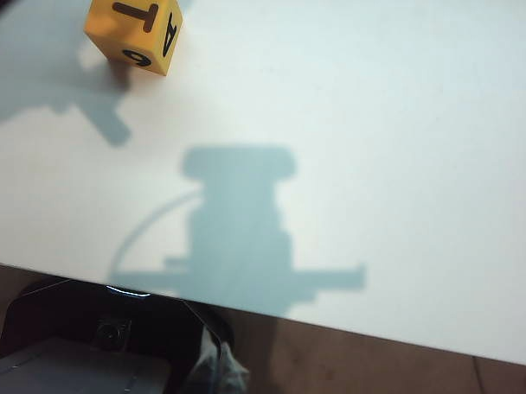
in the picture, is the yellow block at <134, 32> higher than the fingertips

yes

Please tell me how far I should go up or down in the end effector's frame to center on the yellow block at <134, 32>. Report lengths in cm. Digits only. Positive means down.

-4.1

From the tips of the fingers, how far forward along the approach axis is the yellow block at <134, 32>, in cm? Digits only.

23.5

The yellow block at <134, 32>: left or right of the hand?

left

